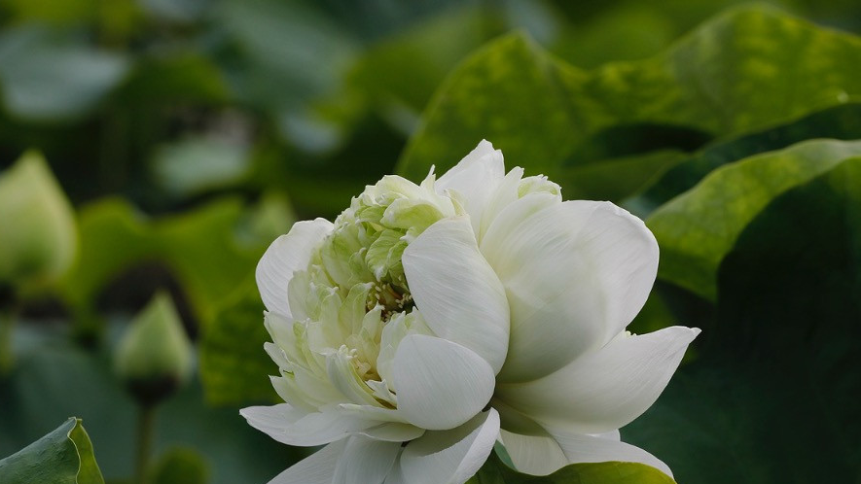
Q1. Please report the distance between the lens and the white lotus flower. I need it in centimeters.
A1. 73cm.

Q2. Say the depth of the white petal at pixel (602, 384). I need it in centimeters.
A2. 75cm.

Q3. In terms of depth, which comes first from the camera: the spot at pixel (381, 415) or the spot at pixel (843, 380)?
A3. The spot at pixel (381, 415).

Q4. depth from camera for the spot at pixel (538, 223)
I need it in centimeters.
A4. 74cm.

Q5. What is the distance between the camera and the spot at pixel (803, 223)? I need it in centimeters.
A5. 88cm.

